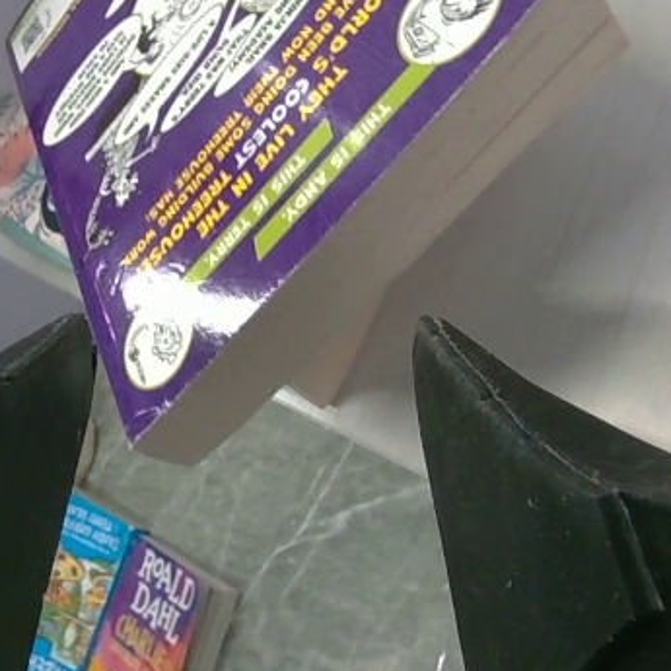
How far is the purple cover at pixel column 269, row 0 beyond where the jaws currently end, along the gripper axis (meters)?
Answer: 0.084
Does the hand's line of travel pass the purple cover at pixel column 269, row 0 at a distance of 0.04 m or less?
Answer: yes
